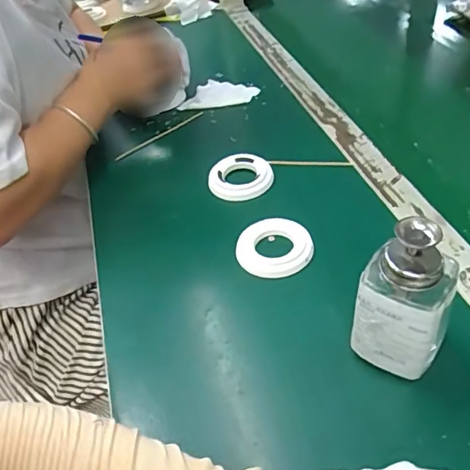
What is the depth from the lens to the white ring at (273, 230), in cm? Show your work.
Edge pixels: (235, 248), (314, 248)
Actual size across the view ~ 7.5 cm
Size in pixels = 314 - 235 = 79 px
Focal length ~ 490 px
Distance = focal length * actual size / size in pixels = 490 * 7.5 / 79 = 46.5 cm
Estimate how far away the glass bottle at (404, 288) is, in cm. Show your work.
Edge pixels: (424, 217), (385, 371)
Actual size across the view ~ 11.1 cm
Size in pixels = sqrt((424 - 385)**2 + (371 - 217)**2) = 159 px
Distance = focal length * actual size / size in pixels = 490 * 11.1 / 159 = 34.2 cm
